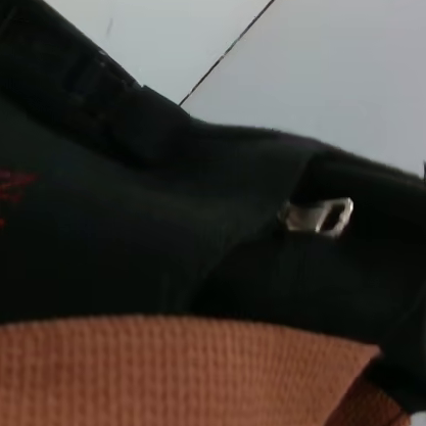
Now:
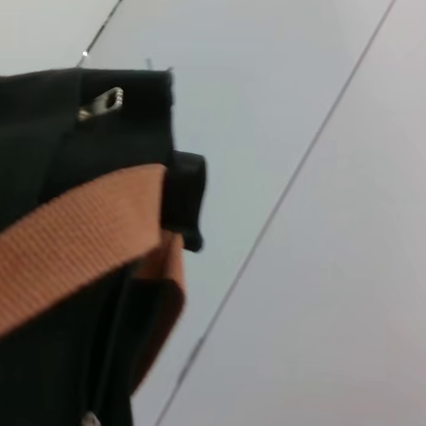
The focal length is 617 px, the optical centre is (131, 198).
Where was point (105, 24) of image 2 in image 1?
[219, 56]
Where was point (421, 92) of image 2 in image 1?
out of view
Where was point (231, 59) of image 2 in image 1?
[345, 107]
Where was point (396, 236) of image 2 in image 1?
out of view
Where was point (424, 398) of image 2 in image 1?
out of view
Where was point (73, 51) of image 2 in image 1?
[183, 78]
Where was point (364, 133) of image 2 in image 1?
out of view
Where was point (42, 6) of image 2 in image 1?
[162, 32]
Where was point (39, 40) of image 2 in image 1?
[153, 64]
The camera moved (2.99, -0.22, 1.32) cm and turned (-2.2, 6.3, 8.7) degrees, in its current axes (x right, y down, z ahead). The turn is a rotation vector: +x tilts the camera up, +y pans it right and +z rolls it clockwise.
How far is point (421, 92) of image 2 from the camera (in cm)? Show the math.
Match in image 1: out of view, so can't triangulate
Estimated depth ≈ 54.9 cm
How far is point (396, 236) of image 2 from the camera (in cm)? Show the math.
Match in image 1: out of view, so can't triangulate
Estimated depth ≈ 50.3 cm
